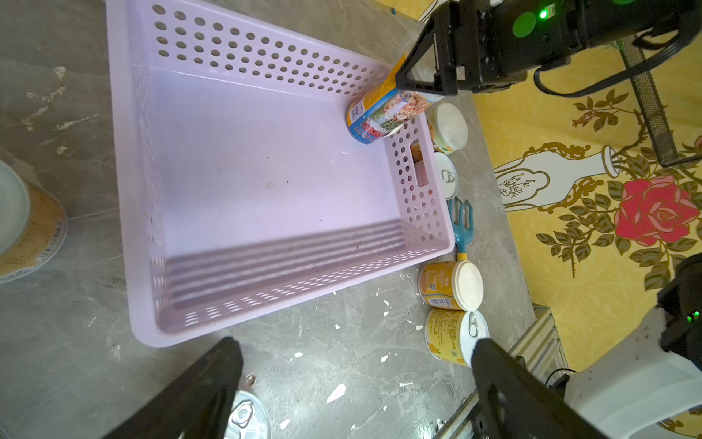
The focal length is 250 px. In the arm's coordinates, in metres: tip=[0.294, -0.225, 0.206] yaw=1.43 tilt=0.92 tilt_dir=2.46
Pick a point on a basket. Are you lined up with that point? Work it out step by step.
Basket: at (269, 212)
Going straight down, the gripper lands at: (245, 312)
Offset right in the image ~ 0.016 m
Offset up in the image ~ 0.103 m
Image right, in the arm's axes = (cos(yaw), sin(yaw)) = (cos(1.43), sin(1.43)) = (0.140, 0.990)
Image up, in the arm's axes = (-sin(yaw), cos(yaw)) = (-0.990, 0.140)
Move = offset right * image right + offset up * image up = 0.016 * (0.140, 0.990) + 0.103 * (-0.990, 0.140) = (-0.100, 0.030) m
Goal = tip + move = (0.294, -0.225) + (-0.100, 0.030) = (0.194, -0.195) m
Distance to move = sqrt((-0.100)**2 + 0.030**2) = 0.104 m
Lined up (within 0.02 m)? 0.104 >= 0.02, so no
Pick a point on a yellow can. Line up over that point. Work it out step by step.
Yellow can: at (449, 282)
Going straight down, the gripper lands at: (245, 312)
Offset right in the image ~ 0.259 m
Offset up in the image ~ 0.030 m
Image right, in the arm's axes = (cos(yaw), sin(yaw)) = (cos(1.43), sin(1.43)) = (0.140, 0.990)
Image up, in the arm's axes = (-sin(yaw), cos(yaw)) = (-0.990, 0.140)
Move = offset right * image right + offset up * image up = 0.259 * (0.140, 0.990) + 0.030 * (-0.990, 0.140) = (0.007, 0.261) m
Goal = tip + move = (0.294, -0.225) + (0.007, 0.261) = (0.301, 0.036) m
Distance to move = sqrt(0.007**2 + 0.261**2) = 0.261 m
Lined up before the move (within 0.02 m)? 0.261 >= 0.02, so no
